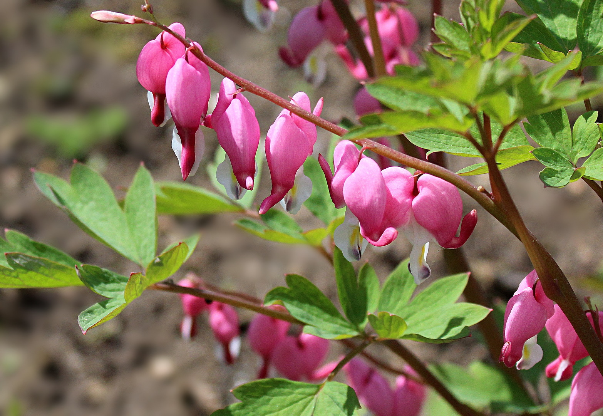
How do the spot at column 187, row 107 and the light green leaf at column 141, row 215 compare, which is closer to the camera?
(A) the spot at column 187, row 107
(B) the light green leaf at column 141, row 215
A
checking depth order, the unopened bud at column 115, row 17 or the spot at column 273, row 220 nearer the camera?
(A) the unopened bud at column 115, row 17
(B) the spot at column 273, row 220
A
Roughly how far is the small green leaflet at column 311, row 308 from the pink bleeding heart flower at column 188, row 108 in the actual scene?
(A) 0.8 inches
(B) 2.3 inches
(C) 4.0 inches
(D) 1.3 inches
B
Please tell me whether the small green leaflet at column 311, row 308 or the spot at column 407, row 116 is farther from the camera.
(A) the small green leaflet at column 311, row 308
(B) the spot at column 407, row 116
A
